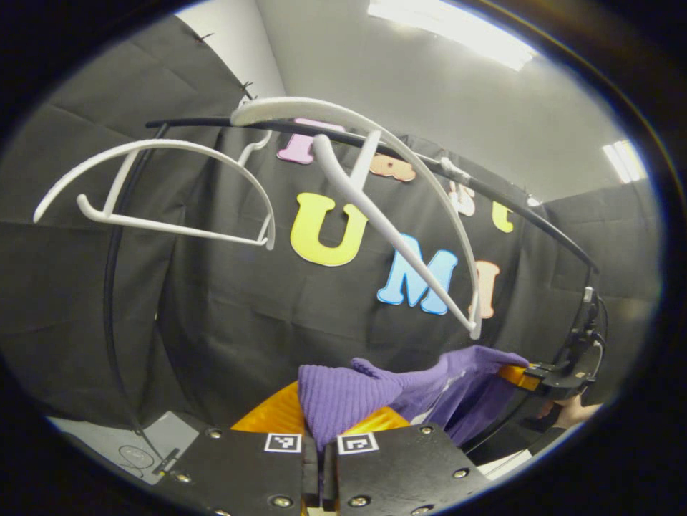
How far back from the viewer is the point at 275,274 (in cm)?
76.1

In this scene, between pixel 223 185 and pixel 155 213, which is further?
pixel 223 185

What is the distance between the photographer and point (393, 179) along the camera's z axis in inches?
37.60

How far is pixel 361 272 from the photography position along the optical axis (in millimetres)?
808

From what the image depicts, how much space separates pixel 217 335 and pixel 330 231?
610 mm

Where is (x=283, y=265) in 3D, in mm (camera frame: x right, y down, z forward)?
(-210, 30, 774)

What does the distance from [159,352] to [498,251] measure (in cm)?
166.6

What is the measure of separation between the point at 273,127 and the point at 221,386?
96.7 centimetres

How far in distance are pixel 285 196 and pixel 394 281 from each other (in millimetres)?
553

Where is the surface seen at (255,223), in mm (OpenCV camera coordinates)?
(-324, -149, 798)

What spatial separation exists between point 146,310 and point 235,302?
0.388 m

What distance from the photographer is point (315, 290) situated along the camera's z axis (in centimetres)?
76.8

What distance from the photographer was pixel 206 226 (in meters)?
0.758

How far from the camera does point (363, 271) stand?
2.656ft

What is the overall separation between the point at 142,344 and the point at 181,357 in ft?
0.600

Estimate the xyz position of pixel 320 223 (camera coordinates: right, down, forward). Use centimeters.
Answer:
(-8.4, -14.7, 85.8)

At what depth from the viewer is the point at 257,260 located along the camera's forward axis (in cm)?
76.4

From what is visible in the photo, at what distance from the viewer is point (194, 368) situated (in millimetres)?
678

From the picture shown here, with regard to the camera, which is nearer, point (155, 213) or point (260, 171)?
point (155, 213)

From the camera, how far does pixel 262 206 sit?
81.8 cm
